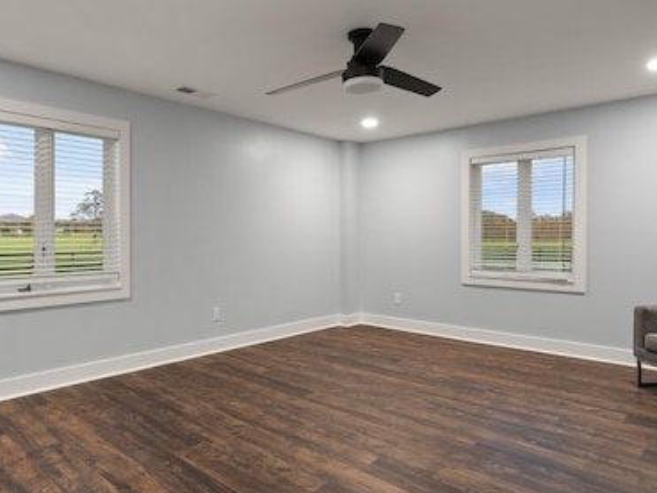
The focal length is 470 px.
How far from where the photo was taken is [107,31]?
119 inches

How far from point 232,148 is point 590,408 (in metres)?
4.10

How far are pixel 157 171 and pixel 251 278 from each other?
66.3 inches

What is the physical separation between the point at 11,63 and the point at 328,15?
2592 millimetres

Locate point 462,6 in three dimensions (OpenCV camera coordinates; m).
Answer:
(0.78, -1.42, 2.81)

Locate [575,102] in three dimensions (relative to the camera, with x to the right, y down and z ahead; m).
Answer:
(2.47, -1.46, 4.91)

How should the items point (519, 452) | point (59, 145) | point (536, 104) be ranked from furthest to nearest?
point (536, 104)
point (59, 145)
point (519, 452)

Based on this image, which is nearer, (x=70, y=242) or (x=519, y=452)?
(x=519, y=452)

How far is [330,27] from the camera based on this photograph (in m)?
3.03

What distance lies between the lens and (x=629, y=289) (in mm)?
4823

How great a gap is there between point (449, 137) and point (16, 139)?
4.68 m

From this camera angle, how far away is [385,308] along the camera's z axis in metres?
6.67

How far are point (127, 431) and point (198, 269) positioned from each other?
2185 millimetres

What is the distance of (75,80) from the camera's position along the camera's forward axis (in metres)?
3.93

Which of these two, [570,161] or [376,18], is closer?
[376,18]

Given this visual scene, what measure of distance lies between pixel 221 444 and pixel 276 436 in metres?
0.34

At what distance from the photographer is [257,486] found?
2363 mm

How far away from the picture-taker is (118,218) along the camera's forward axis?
167 inches

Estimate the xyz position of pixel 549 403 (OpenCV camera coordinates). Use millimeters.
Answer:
(1630, 1165, 3685)

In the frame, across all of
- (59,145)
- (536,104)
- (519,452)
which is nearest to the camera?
(519,452)

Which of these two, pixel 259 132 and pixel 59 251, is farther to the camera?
pixel 259 132

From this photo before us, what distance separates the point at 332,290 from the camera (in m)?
6.65

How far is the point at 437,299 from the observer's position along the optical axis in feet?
20.1
